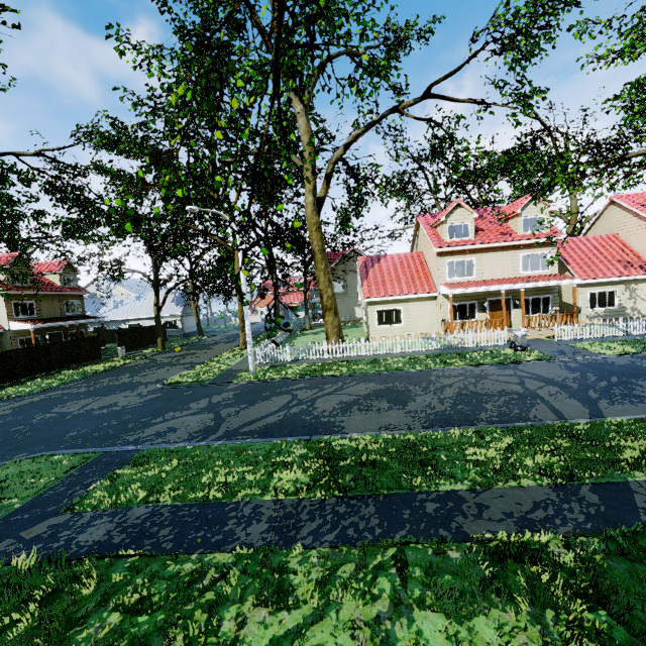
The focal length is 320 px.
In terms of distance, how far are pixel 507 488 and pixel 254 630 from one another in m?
4.74

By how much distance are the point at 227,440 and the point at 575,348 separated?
58.3ft

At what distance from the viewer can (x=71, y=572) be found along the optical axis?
484cm

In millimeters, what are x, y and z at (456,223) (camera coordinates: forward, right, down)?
(22203, 9193, -6834)

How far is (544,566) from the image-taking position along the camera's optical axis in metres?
4.20

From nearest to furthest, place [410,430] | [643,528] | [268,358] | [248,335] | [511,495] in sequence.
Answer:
[643,528]
[511,495]
[410,430]
[248,335]
[268,358]

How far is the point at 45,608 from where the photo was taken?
14.0ft

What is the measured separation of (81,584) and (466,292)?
69.6 feet

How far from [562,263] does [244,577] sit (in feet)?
95.5

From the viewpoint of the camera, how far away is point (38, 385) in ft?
63.9

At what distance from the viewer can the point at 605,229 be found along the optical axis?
26516mm

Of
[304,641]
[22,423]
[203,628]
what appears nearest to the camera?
[304,641]

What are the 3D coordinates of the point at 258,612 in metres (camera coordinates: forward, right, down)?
(3.90, -0.77, 3.49)

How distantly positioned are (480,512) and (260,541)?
142 inches

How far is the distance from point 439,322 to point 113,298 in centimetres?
4505

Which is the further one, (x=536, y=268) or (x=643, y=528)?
(x=536, y=268)

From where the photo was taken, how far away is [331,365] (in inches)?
701

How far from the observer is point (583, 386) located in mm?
11336

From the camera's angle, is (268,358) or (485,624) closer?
(485,624)

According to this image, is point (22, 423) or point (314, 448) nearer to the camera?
point (314, 448)

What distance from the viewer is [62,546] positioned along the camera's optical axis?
17.7 feet

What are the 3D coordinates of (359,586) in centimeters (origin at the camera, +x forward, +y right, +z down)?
(414, 47, 338)

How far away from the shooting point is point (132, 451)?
9.09 meters
